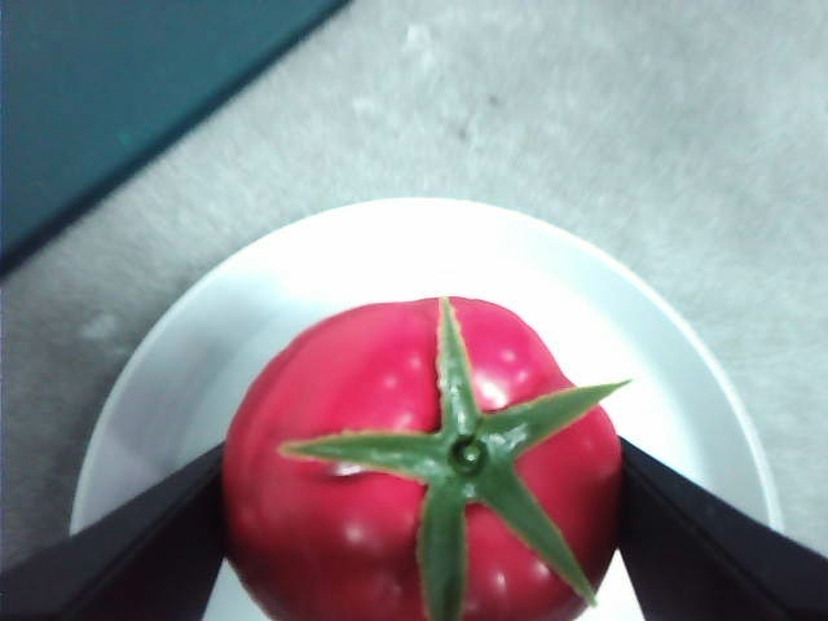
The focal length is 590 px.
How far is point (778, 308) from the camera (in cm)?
22.3
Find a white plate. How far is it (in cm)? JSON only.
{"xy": [401, 249], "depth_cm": 19.9}
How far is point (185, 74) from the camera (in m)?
0.226
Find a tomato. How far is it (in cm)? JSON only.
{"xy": [334, 536], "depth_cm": 9.8}
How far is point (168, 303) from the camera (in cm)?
18.9
